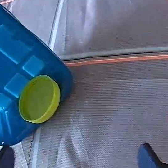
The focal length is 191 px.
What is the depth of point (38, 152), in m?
0.217
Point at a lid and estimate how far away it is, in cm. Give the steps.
Position in the image: (40, 99)
Opposite edges: (28, 121), (50, 78)
Size in pixels = sqrt((50 - 28)^2 + (121 - 78)^2) = 48 px
True size ≈ 5.6 cm
Depth = focal length * true size / size in pixels = 191 * 5.6 / 48 = 22.3 cm
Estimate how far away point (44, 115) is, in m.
0.201
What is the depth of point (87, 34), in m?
0.235
